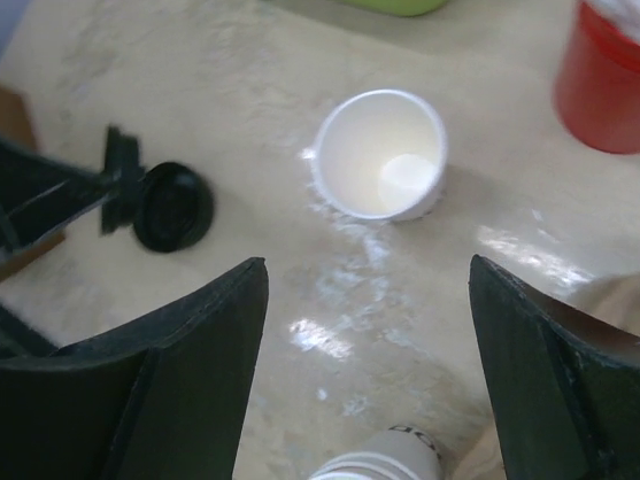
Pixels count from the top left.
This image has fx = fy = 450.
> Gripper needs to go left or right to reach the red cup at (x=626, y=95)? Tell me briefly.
Horizontally, the red cup at (x=626, y=95) is offset from the gripper to the right.
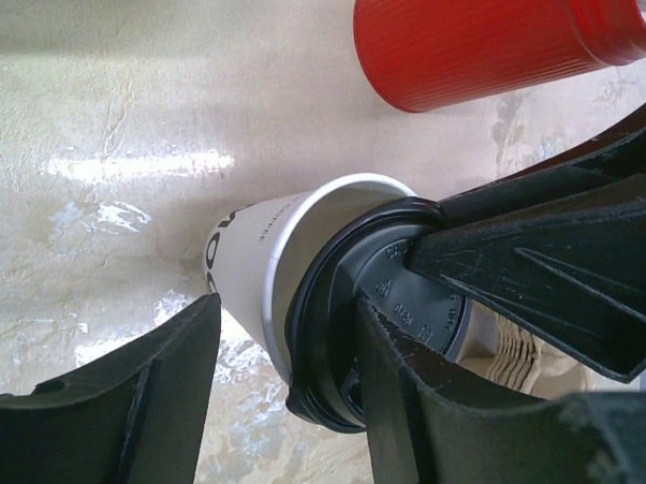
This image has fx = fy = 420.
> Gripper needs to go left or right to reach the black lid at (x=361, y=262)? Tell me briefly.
Horizontally, the black lid at (x=361, y=262) is offset from the gripper to the right.
